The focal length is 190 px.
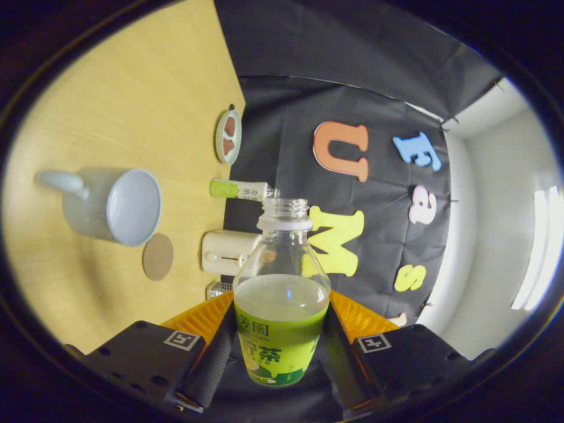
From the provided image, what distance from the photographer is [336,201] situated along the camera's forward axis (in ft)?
2.76

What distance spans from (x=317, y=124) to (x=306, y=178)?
32.0 centimetres

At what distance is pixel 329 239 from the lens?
2.788ft

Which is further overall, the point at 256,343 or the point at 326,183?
the point at 326,183

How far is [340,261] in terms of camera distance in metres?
0.86

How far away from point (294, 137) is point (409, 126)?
76.8 centimetres

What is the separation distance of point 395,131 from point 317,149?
0.53 metres

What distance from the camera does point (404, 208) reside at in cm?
88.4

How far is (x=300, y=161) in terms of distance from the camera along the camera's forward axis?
31.79 inches

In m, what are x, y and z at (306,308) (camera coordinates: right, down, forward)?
(0.013, 0.060, 0.089)

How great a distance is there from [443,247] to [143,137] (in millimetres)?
1561

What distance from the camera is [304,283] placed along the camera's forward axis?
0.10m

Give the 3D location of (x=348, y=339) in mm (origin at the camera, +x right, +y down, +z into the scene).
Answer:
(32, 71, 66)

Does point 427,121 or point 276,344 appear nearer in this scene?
point 276,344

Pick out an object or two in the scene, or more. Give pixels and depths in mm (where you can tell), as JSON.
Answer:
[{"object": "cup", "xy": [111, 205]}, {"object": "worktop", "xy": [138, 88]}, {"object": "bottle", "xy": [282, 258], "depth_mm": 101}, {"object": "round coaster", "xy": [158, 257]}]

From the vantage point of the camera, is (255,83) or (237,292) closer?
(237,292)

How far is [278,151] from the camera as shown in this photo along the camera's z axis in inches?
31.20

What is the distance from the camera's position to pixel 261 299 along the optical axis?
9.1 centimetres
